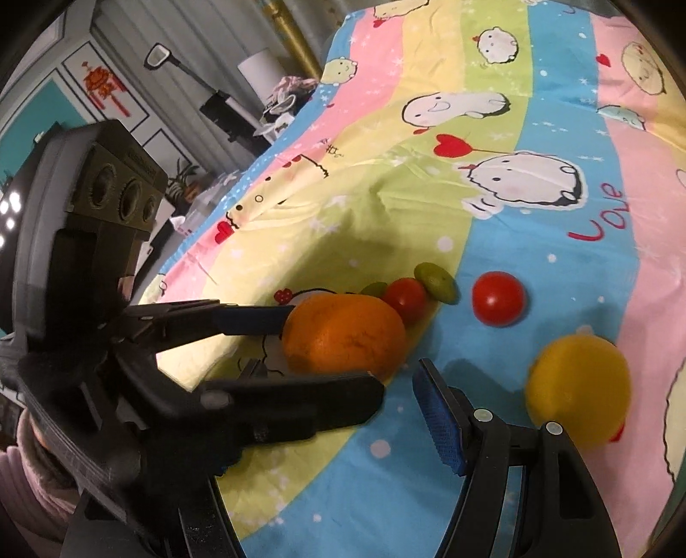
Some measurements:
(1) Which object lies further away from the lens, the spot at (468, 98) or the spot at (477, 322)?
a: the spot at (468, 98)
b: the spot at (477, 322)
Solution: a
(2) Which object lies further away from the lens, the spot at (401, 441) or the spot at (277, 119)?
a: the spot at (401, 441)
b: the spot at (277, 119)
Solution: b
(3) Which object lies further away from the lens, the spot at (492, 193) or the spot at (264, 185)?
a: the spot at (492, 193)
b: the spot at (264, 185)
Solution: b
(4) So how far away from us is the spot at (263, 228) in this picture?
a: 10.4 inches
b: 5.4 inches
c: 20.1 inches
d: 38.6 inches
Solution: a
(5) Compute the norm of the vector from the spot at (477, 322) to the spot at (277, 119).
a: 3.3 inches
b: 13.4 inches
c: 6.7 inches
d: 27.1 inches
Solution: d
